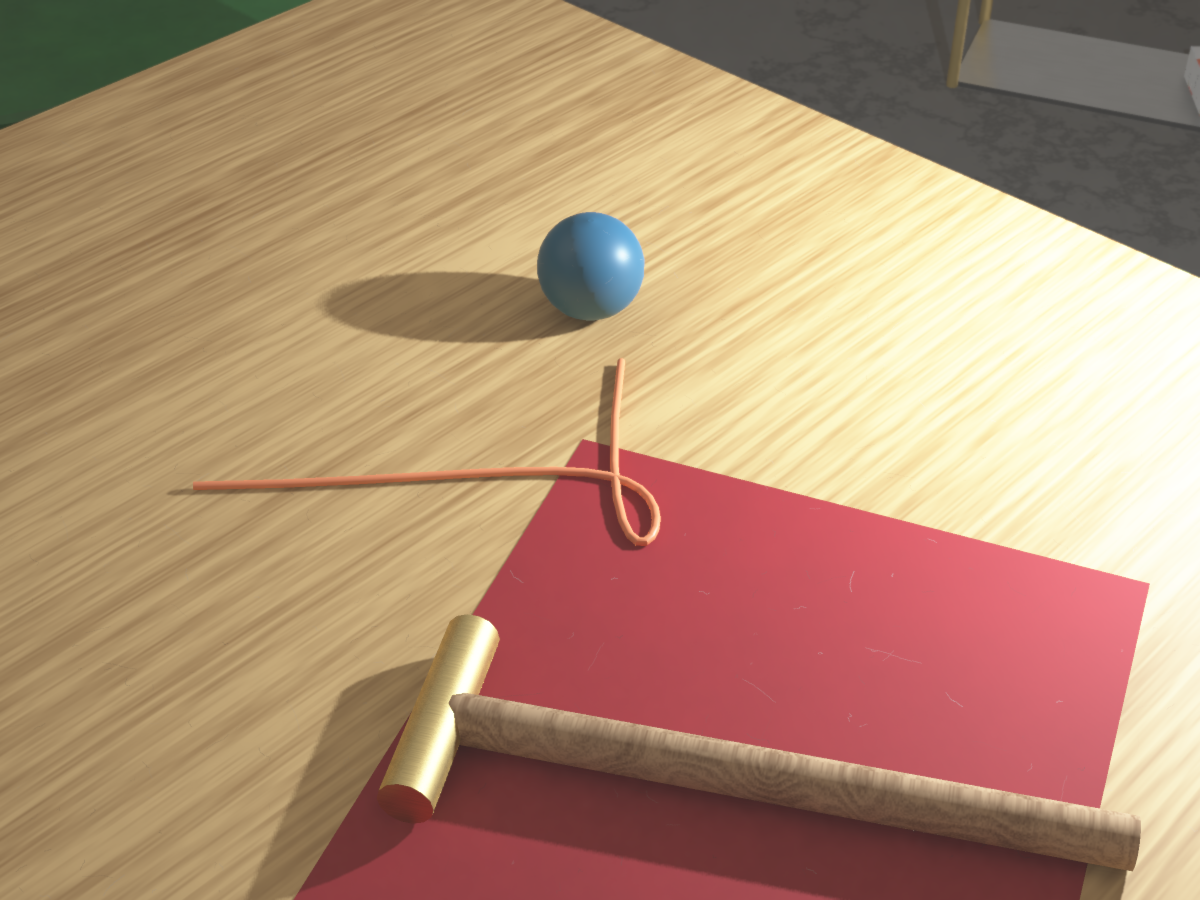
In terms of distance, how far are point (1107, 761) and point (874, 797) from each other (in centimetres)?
12.6

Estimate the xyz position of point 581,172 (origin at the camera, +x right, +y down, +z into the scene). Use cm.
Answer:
(-1.3, -19.5, 126.0)

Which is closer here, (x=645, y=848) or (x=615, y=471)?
(x=645, y=848)

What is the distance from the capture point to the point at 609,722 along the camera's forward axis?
835 millimetres

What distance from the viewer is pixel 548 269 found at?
1090 mm

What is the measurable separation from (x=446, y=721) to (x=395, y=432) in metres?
0.25

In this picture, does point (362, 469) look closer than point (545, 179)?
Yes

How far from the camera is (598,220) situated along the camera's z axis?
42.91 inches

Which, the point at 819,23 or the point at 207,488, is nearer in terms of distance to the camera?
the point at 207,488

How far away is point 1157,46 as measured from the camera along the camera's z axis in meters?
2.75

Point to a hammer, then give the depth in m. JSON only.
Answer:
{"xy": [717, 767], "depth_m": 0.818}

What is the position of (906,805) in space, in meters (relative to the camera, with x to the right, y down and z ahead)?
(0.137, 0.159, 0.804)

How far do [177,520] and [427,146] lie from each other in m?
0.41

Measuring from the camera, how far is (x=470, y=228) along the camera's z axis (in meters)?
1.20

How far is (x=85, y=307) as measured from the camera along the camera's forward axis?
1131 millimetres

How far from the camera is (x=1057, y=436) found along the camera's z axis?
1039mm

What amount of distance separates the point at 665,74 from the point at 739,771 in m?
0.70

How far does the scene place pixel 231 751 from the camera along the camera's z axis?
33.59 inches
